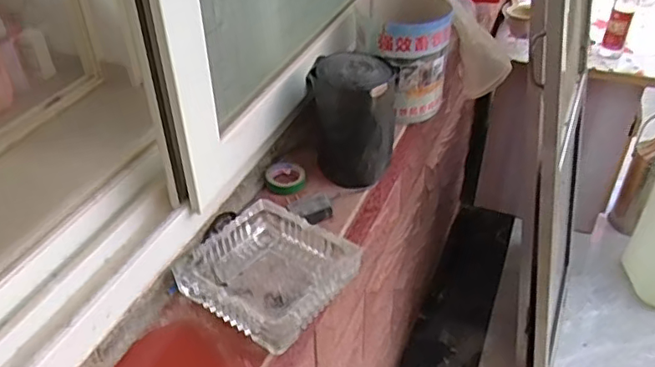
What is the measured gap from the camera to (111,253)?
0.588 metres

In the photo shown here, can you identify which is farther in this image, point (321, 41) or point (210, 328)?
point (321, 41)

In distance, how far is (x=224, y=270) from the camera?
62.8cm

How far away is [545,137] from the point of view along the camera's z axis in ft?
3.429

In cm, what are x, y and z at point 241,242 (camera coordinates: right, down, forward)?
(-9.9, 6.7, 65.8)

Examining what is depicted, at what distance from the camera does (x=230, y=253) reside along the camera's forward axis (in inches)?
25.50

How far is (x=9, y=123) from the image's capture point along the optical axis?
2.380 metres

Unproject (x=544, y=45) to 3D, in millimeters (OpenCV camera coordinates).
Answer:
(353, -225, 940)

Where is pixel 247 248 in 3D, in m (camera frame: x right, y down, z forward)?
(-0.091, 0.074, 0.660)

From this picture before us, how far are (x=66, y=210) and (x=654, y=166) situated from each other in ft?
6.304

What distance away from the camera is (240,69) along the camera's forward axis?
0.660 metres

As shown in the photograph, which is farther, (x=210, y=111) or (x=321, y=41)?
(x=321, y=41)

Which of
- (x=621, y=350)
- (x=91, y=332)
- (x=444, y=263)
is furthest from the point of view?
(x=444, y=263)

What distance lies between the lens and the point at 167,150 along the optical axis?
587 mm

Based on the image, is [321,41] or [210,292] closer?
[210,292]

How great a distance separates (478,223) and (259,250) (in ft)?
5.351

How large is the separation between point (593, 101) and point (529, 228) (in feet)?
2.547

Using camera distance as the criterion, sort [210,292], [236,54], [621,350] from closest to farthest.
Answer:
[210,292] < [236,54] < [621,350]

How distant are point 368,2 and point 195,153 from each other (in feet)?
1.473

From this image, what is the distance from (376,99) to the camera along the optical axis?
0.685 meters

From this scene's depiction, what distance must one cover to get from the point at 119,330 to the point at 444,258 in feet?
5.221

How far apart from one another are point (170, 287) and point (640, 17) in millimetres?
2021

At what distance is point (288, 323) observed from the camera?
551 mm
